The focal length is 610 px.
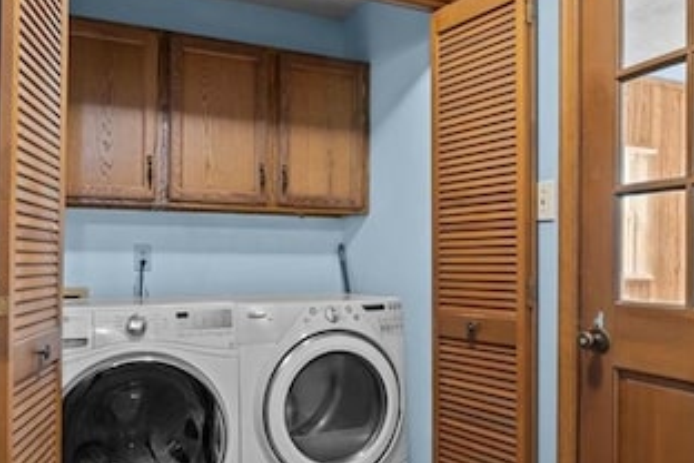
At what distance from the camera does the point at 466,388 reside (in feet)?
6.69

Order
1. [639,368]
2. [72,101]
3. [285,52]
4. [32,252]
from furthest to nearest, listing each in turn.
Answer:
[285,52], [72,101], [639,368], [32,252]

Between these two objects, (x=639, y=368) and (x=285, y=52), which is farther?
(x=285, y=52)

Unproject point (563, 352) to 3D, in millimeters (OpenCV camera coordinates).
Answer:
(615, 352, 1767)

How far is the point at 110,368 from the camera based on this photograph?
1.78 metres

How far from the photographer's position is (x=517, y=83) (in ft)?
6.23

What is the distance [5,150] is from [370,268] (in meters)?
1.89

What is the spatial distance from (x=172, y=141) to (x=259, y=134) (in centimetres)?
39

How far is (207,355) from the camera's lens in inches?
75.9

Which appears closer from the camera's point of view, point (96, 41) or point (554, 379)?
point (554, 379)

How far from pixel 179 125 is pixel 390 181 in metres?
0.95

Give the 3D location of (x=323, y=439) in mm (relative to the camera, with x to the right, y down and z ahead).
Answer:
(-94, 790, 2254)

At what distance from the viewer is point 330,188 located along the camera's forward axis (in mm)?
2860

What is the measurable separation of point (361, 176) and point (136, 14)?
1.26 meters

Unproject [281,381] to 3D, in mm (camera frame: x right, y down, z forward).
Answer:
(-233, 524, 2068)

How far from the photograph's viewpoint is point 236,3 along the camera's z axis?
116 inches

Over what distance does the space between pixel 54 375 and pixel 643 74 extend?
168 cm

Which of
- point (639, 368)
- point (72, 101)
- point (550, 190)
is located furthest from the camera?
point (72, 101)

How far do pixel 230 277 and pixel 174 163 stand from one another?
23.9 inches

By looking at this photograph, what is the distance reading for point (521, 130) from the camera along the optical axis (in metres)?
1.87

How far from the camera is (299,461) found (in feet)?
6.82

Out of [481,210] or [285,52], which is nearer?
[481,210]

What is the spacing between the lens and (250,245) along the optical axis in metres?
2.90
